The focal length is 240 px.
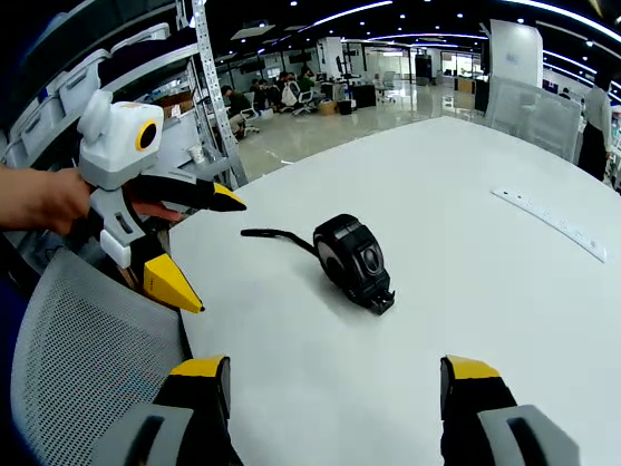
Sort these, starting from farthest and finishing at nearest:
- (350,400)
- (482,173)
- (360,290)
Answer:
1. (482,173)
2. (360,290)
3. (350,400)

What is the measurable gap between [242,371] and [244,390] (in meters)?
0.023

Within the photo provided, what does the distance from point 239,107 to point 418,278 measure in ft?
16.240

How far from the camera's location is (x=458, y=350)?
0.592 ft

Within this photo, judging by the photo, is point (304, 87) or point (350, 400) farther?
point (304, 87)

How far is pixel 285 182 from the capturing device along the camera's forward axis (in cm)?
53.4

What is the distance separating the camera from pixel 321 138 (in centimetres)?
324.7

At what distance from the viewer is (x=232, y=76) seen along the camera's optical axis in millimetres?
5045

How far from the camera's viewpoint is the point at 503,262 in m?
0.242

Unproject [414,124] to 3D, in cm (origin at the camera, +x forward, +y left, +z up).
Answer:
(76.5, -38.0, 41.7)

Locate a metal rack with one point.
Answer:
(203, 54)

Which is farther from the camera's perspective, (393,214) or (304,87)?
(304,87)

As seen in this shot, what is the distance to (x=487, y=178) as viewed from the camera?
40.4cm

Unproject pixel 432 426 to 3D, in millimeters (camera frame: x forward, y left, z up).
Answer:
(133, -102, -166)

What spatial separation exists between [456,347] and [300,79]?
19.643 feet

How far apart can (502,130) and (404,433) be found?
111.4 cm

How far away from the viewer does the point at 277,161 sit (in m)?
2.934

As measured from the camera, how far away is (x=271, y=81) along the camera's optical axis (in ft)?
17.251
